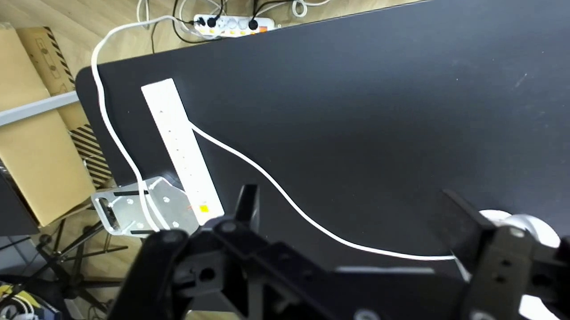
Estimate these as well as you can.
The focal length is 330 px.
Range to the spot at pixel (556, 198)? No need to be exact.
approximately 60 centimetres
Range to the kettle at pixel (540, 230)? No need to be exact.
approximately 48 centimetres
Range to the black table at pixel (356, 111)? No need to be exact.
approximately 60 centimetres
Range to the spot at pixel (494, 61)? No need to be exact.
approximately 52 centimetres
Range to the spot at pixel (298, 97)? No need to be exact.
approximately 62 centimetres
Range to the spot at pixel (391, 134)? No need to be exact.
approximately 61 centimetres
